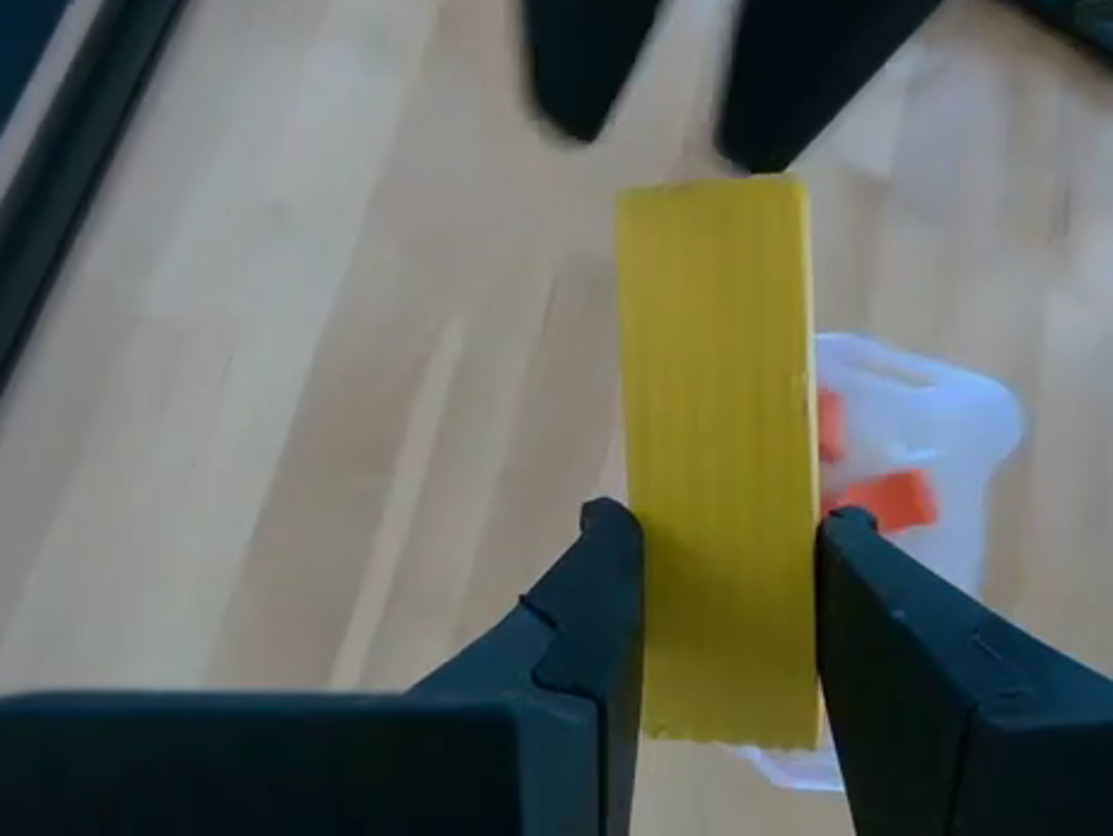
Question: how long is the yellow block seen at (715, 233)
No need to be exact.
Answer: That's around 3in.

